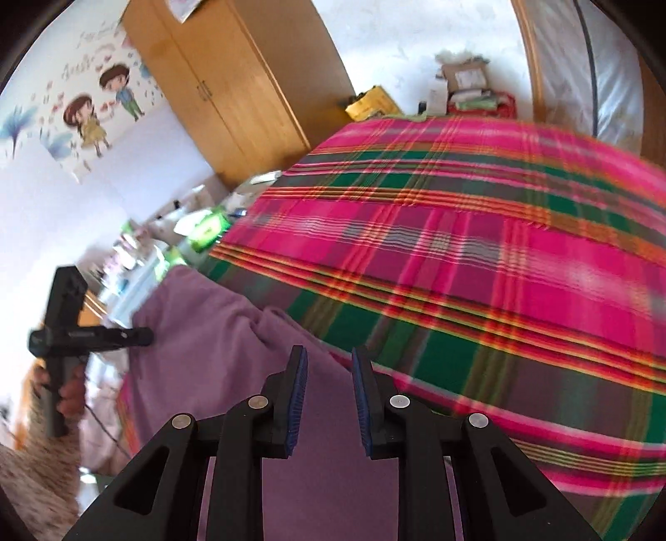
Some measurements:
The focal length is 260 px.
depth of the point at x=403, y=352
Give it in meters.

0.168 meters

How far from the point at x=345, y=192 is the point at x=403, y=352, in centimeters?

22.9 centimeters

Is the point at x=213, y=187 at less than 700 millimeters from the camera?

Nope

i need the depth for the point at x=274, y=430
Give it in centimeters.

6.7 centimeters

